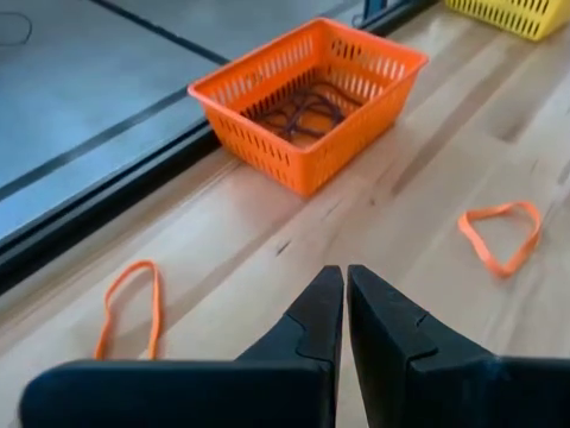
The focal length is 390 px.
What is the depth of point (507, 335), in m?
0.212
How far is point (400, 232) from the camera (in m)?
0.258
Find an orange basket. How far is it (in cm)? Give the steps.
Location: (327, 57)
Edges: (273, 41), (365, 146)
Apparent size = √((365 − 273)² + (146 − 41)²) = 140 px
True size ≈ 11.6 cm
Depth = focal length × true size ÷ apparent size = 390 × 11.6 ÷ 140 = 32.3 cm
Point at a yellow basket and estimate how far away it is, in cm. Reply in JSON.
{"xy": [532, 27], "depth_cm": 41.9}
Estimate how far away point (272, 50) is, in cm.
31.1
